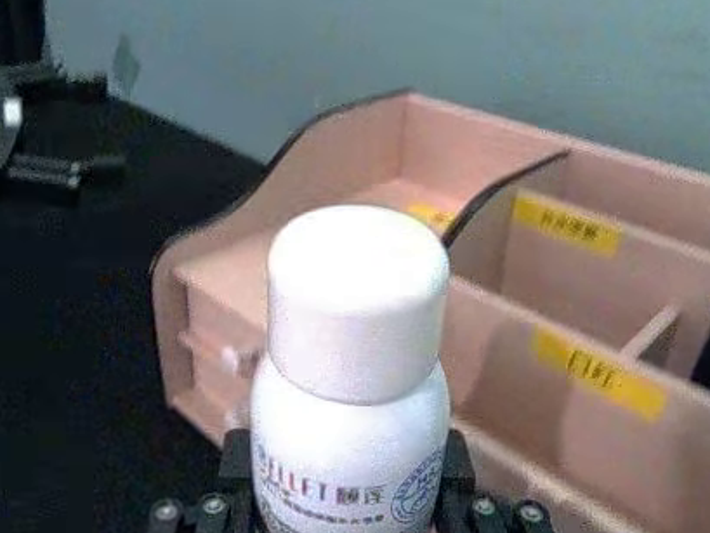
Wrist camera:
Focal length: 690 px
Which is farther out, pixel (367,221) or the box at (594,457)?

The box at (594,457).

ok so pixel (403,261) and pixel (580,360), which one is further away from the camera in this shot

Pixel (580,360).

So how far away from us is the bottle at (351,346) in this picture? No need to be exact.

11 cm.

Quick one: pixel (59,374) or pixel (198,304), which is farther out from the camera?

Pixel (59,374).

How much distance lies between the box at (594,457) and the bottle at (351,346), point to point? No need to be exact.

19 cm.

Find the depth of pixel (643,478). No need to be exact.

26 cm.

